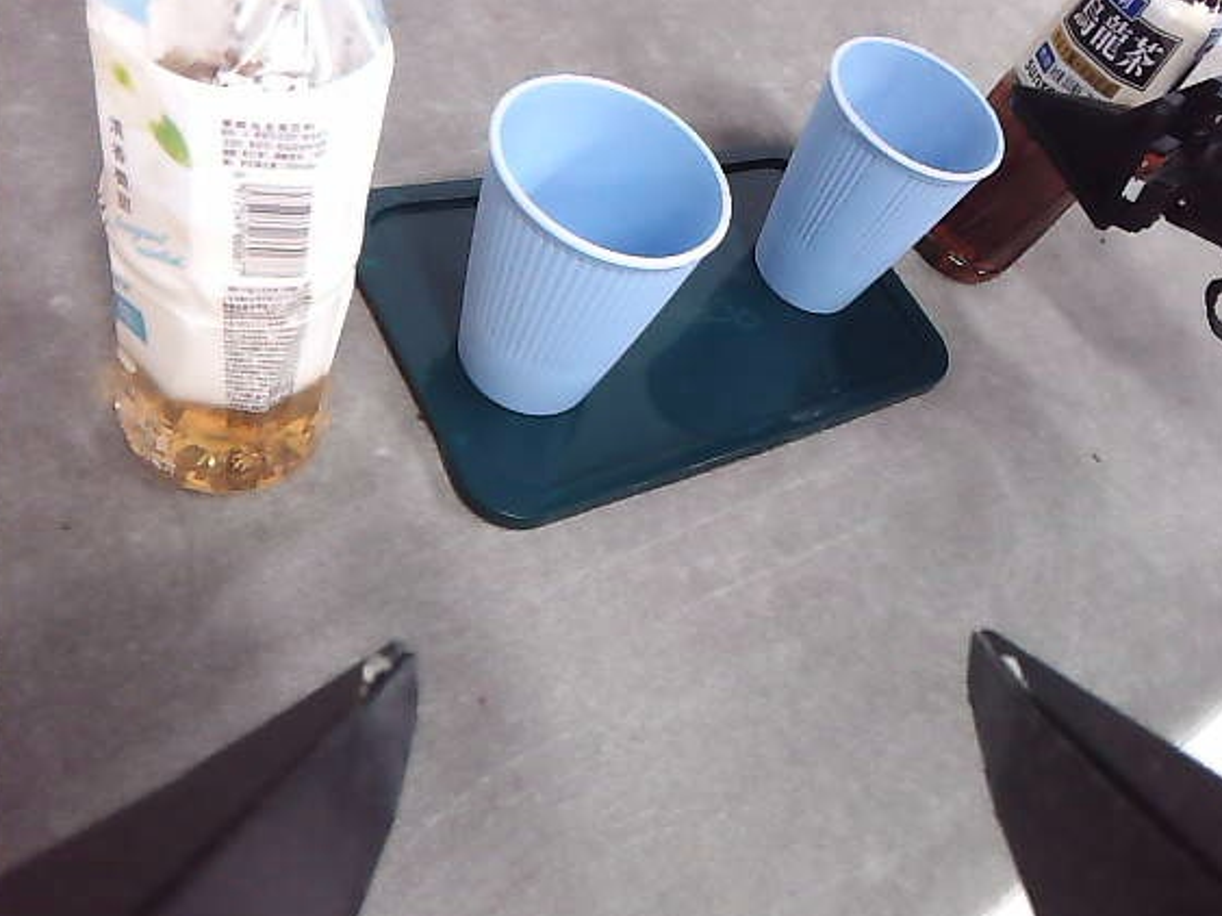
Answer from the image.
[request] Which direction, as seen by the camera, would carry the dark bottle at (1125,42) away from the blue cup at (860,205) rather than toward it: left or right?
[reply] right
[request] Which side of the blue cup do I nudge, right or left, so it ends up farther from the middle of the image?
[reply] left
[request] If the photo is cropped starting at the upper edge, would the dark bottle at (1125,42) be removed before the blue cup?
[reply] yes
